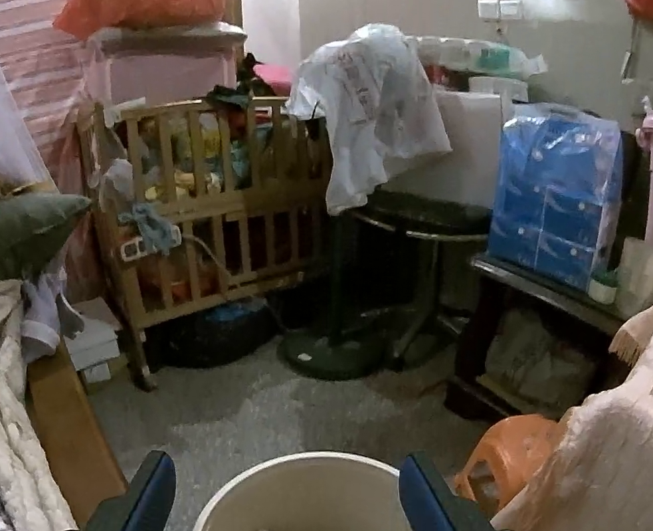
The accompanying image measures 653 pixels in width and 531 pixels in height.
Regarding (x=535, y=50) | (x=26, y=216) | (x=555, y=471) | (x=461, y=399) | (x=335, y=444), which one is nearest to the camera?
(x=555, y=471)

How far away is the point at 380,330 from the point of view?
1.430 m

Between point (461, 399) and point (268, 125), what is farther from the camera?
point (268, 125)

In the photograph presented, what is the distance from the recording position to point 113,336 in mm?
1112

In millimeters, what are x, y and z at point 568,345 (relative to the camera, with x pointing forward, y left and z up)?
(825, -567, -152)

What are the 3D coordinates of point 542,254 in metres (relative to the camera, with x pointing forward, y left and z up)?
(0.827, -0.479, 0.047)

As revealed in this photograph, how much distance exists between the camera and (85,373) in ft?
3.517

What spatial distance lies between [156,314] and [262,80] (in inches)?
37.57

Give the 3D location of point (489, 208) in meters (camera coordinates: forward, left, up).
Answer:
(1.109, -0.464, 0.179)

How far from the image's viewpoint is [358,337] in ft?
4.518

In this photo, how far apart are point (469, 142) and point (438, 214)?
0.788ft

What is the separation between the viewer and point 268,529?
0.418 metres

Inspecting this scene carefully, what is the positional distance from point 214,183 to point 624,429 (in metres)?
1.113

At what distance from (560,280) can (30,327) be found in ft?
3.226

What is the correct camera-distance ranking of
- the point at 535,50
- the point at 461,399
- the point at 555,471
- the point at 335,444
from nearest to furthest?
the point at 555,471 < the point at 335,444 < the point at 461,399 < the point at 535,50

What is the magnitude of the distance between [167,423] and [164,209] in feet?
1.956

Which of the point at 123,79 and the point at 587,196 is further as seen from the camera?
the point at 123,79

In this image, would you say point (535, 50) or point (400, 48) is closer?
point (400, 48)

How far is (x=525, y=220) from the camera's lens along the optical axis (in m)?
0.855

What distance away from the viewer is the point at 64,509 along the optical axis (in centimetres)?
23.2

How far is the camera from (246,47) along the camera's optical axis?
194.5 centimetres

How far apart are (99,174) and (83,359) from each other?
55.9 cm

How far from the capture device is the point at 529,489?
38.8cm
